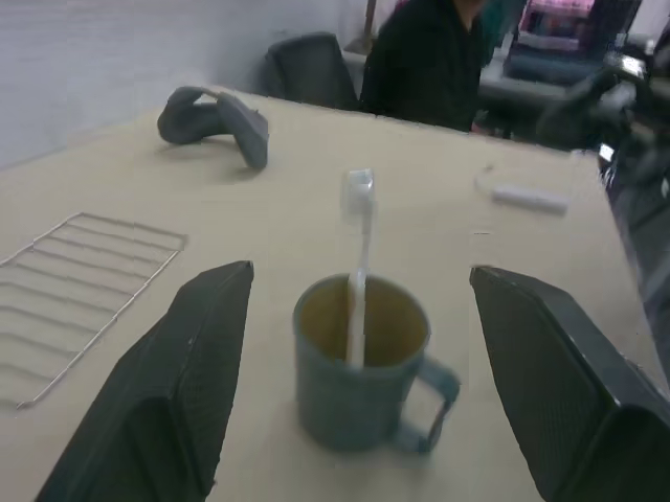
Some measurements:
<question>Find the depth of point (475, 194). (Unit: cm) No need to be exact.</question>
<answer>Looks like 58 cm.</answer>
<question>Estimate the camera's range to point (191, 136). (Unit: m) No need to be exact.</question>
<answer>Close to 0.63 m.</answer>
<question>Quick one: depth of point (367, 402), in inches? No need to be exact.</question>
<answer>Its depth is about 9 in.</answer>
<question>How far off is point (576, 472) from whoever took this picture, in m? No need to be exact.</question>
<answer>0.06 m from the camera.</answer>
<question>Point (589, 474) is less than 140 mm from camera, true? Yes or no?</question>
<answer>yes</answer>
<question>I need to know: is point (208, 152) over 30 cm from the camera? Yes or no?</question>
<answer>yes</answer>
